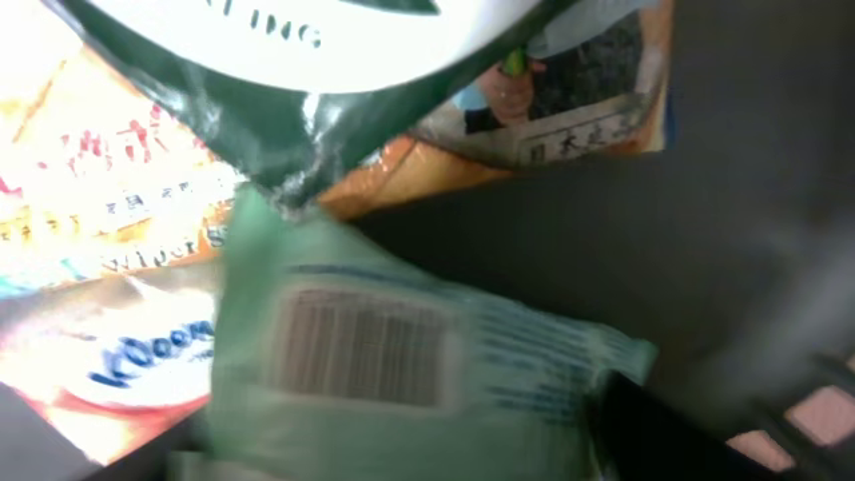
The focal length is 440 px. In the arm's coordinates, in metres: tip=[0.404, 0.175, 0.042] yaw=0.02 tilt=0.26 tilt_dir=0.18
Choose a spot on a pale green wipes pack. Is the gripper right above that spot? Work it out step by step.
Pale green wipes pack: pixel (396, 378)
Where the gripper would land: (425, 394)
Error right in the picture ≈ -0.009 m
Error up in the picture ≈ 0.018 m
Picture right, in the arm's axes = (cos(yaw), sin(yaw)) = (cos(0.02), sin(0.02)) = (1.000, 0.020)
Picture up, in the arm's axes = (-sin(yaw), cos(yaw)) = (-0.020, 1.000)
Move = error right × picture right + error up × picture up = -0.009 × (1.000, 0.020) + 0.018 × (-0.020, 1.000) = (-0.009, 0.018) m
Target = tip + move = (0.404, 0.175) + (-0.009, 0.018) = (0.395, 0.193) m
Length of the move = √((-0.009)² + 0.018²) = 0.02012 m
Lined up (within 0.02 m)? 0.02012 ≥ 0.02, so no
